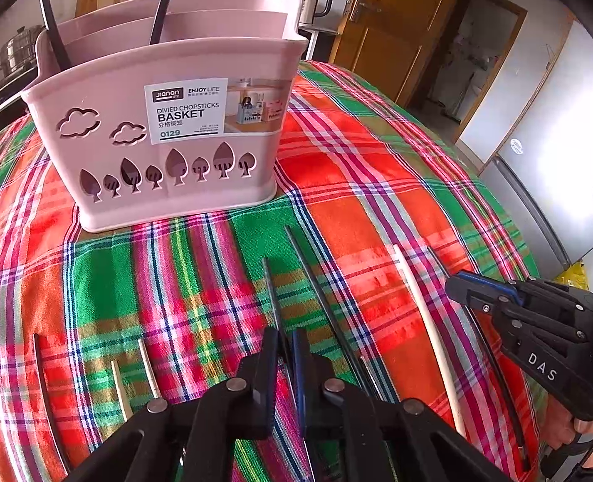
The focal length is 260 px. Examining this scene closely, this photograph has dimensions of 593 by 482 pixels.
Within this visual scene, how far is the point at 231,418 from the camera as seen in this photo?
0.201ft

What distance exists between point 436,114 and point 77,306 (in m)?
3.75

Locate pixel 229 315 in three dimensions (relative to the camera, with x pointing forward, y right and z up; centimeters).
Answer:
(12.4, -3.4, -3.8)

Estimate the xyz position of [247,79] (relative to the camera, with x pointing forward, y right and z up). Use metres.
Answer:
(0.101, -0.022, 0.076)

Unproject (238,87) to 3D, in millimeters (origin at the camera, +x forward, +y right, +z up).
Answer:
(103, -26, 73)

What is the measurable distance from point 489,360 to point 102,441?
25.8 cm

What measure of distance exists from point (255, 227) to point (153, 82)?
0.10 m

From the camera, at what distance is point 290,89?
0.383 feet

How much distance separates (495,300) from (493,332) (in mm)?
63

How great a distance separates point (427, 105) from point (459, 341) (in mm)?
3562

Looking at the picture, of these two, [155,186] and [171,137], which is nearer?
[171,137]

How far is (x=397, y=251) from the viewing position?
172 millimetres

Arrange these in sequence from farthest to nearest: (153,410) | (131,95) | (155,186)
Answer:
(155,186) → (131,95) → (153,410)

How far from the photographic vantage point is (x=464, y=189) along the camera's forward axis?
0.831 ft

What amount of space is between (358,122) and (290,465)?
328mm

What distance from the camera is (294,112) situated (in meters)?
0.26

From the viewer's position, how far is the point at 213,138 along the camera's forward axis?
123mm

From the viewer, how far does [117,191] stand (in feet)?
0.41

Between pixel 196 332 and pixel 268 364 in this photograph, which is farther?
pixel 196 332

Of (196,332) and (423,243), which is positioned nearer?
(196,332)

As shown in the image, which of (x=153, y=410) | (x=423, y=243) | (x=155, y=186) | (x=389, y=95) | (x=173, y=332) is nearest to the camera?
(x=153, y=410)

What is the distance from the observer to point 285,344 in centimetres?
11.7

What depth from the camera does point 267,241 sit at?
0.509 feet
